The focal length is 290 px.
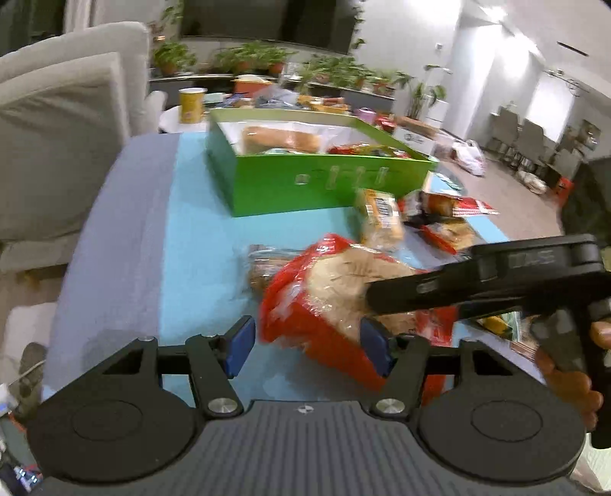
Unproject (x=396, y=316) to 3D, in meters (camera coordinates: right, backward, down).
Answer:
(0.055, -0.164, 0.037)

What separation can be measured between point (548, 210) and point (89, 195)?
406.8 cm

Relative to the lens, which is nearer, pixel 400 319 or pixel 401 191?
pixel 400 319

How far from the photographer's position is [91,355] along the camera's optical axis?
14.5 cm

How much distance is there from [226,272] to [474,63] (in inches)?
180.52

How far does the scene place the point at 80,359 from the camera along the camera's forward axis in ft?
0.46

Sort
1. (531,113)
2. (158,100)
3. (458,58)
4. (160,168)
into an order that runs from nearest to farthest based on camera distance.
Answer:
1. (160,168)
2. (158,100)
3. (458,58)
4. (531,113)

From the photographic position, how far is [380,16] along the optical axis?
2069 millimetres

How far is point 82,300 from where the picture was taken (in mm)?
174

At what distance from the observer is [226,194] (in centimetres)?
31.2

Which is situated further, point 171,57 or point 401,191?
point 171,57

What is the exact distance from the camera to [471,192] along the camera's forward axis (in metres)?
2.10

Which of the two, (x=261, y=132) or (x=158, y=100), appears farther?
(x=158, y=100)

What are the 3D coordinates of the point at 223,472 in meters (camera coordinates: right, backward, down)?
(-0.015, -0.039, 0.039)

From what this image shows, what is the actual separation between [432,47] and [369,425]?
148.91 inches

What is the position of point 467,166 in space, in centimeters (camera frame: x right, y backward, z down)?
(167.8, -253.1, -91.6)

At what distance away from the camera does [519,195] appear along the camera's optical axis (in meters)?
2.58

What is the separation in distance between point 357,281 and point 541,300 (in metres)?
0.11

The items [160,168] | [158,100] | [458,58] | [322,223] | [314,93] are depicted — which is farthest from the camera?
[458,58]

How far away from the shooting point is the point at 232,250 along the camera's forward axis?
0.25 m

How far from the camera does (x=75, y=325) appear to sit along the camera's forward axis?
0.515ft

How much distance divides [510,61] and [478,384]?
17.158 feet

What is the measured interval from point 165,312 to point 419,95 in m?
3.33
